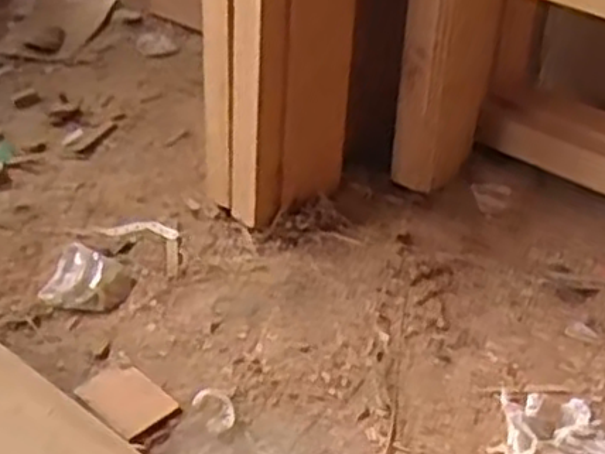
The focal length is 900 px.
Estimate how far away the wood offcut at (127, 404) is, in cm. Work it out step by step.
Edge pixels: (96, 373), (157, 427)
Real span ≈ 7.9 cm
Span in the image = sqrt((157 - 96)^2 + (427 - 373)^2) = 81 px
Distance = focal length * real span / span in the image = 900 * 7.9 / 81 = 87.8 cm
